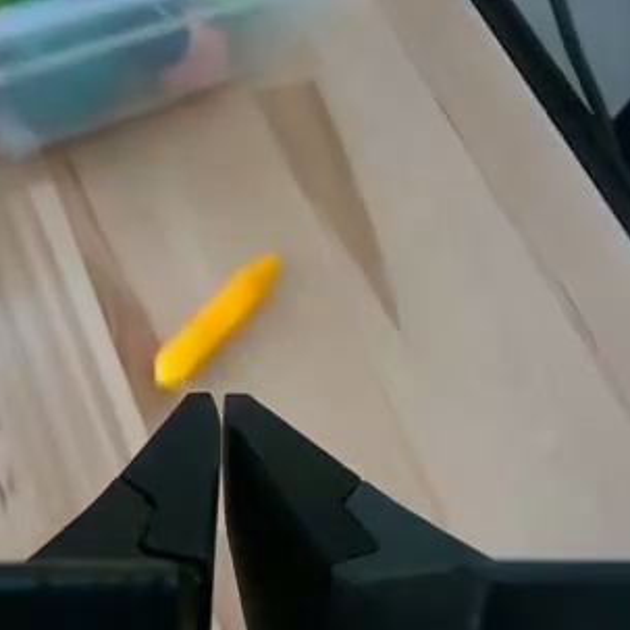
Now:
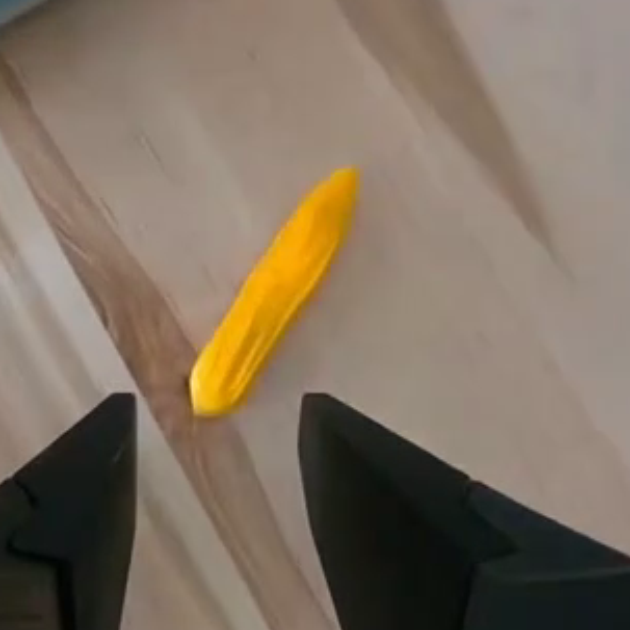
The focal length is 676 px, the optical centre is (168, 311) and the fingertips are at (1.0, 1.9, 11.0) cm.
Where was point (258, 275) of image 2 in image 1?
[206, 311]
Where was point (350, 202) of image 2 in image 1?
[271, 274]
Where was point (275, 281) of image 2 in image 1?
[216, 316]
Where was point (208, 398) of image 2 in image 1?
[166, 376]
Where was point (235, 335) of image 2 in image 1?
[188, 342]
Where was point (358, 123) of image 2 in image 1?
[284, 227]
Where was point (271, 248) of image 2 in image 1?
[217, 296]
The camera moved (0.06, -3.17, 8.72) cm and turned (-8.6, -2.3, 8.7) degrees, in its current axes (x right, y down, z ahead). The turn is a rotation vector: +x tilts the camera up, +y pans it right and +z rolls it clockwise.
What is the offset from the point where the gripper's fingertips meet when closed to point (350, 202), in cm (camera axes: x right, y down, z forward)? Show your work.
In image 1: (271, 274)
Lens distortion: small
Without the rotation = (271, 274) rotated by (8.6, 2.3, -8.7) degrees = (287, 153)
Disparity in x = 287 − 350 = -63 px
Pixels from centre = 287 − 168 = 119 px
Depth = (focal length × move right − pixels from centre × move ahead) ÷ disparity = (676 × 0.06 − 119 × 8.72) ÷ (-63) = (40.56 − 1037.68) ÷ (-63) = -997.12 ÷ (-63) = 15.8 cm
Right of the camera = (x − centre x) × depth ÷ focal length = (350 − 168) × 15.8 ÷ 676 = 4.3 cm
Down from the camera = (y − centre y) × depth ÷ focal length = (202 − 311) × 15.8 ÷ 676 = -2.5 cm
Offset = (right, down, depth) − fingertips = (4.3, -2.5, 15.8) − (1.0, 1.9, 11.0) = (3.3, -4.4, 4.8) cm
Is that point where the fingertips would close? no
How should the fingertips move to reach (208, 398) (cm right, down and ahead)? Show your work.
In image 1: (166, 376)
Lens distortion: small
Without the rotation = (166, 376) rotated by (8.6, 2.3, -8.7) degrees = (195, 272)
Disparity in y = 272 − 398 = -126 px
Pixels from centre = 272 − 311 = -39 px
Depth = (focal length × move down − pixels from centre × move ahead) ÷ disparity = (676 × (-3.17) − (-39) × 8.72) ÷ (-126) = (-2142.92 − (-340.08)) ÷ (-126) = -1802.84 ÷ (-126) = 14.3 cm
Right of the camera = (x − centre x) × depth ÷ focal length = (208 − 168) × 14.3 ÷ 676 = 0.8 cm
Down from the camera = (y − centre y) × depth ÷ focal length = (398 − 311) × 14.3 ÷ 676 = 1.8 cm
Offset = (right, down, depth) − fingertips = (0.8, 1.8, 14.3) − (1.0, 1.9, 11.0) = (-0.2, -0.1, 3.3) cm
Is that point where the fingertips would close? no
